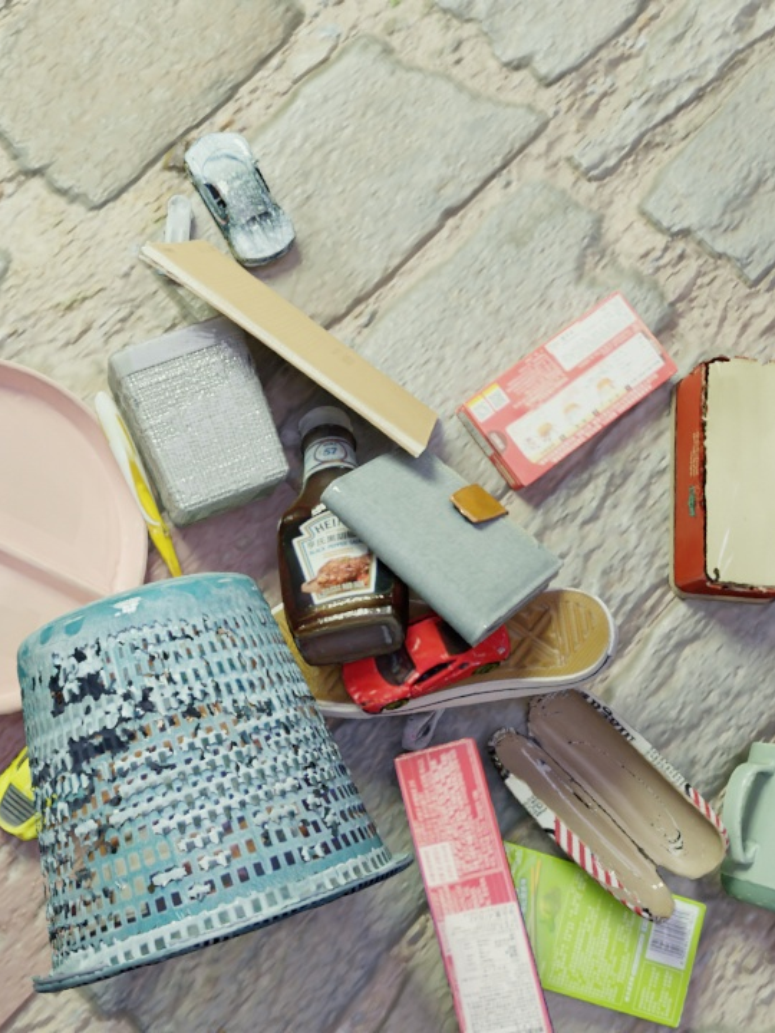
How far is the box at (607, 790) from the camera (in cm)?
87.3
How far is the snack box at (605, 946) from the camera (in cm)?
88.7
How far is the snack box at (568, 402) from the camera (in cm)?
95.5
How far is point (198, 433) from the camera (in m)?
0.830
